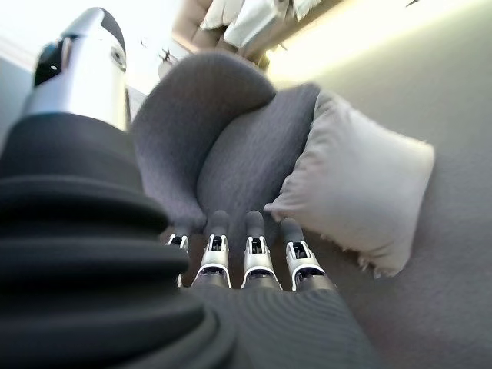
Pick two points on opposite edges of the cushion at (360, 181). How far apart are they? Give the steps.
Actual span ~ 33.1 cm
Edge pixels: (331, 237), (388, 130)
Span in the image = sqrt((388 - 331)**2 + (237 - 130)**2) = 121 px
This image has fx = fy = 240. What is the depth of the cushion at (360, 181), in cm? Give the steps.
Distance from the camera = focal length * actual span / span in the image = 240 * 33.1 / 121 = 65.7 cm
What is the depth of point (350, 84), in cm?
106.4
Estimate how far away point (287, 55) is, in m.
1.71
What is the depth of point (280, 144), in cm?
70.1
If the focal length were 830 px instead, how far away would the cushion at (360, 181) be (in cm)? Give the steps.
Distance from the camera = focal length * actual span / span in the image = 830 * 33.1 / 121 = 227.0 cm
